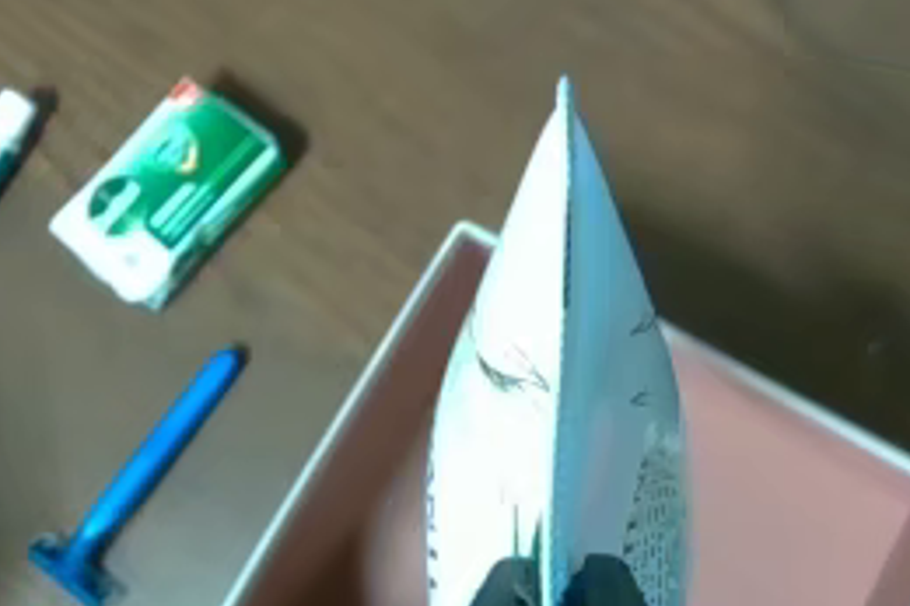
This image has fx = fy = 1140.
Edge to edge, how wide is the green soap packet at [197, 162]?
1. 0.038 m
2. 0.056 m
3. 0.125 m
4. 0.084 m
2

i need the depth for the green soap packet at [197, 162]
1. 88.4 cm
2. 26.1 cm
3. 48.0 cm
3

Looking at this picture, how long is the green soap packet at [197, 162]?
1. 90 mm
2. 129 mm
1

